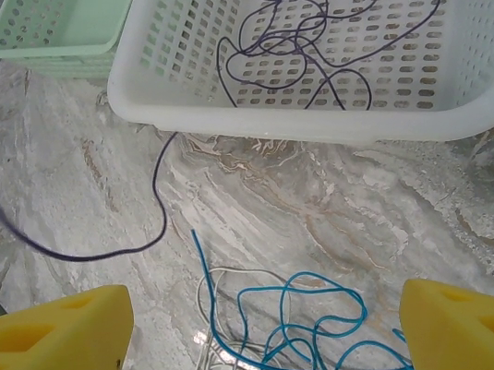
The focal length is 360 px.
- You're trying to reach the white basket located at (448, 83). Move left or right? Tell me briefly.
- Right.
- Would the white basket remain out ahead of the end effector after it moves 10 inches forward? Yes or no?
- No
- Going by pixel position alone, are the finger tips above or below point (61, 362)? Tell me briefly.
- In the picture, the finger tips are above point (61, 362).
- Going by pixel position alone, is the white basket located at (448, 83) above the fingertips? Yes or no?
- Yes.
